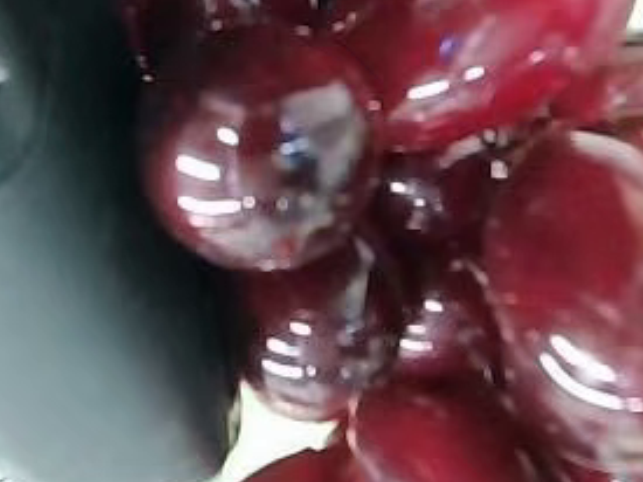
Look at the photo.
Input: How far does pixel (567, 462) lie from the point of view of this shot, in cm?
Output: 8.8 cm.
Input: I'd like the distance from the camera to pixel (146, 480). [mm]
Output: 82 mm.
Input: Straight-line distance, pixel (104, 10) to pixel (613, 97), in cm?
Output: 6.8 cm.
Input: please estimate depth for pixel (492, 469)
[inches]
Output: 3.3 in.
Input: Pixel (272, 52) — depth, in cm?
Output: 6.0 cm.
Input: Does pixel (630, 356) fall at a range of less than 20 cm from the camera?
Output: Yes.
